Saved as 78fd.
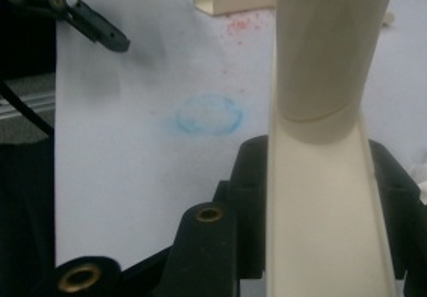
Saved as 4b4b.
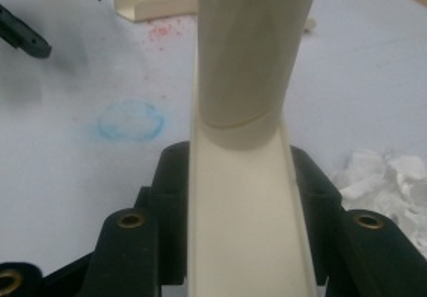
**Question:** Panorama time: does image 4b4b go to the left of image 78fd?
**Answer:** no

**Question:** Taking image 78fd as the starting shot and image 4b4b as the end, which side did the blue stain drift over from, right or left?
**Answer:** right

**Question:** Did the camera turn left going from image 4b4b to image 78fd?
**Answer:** yes

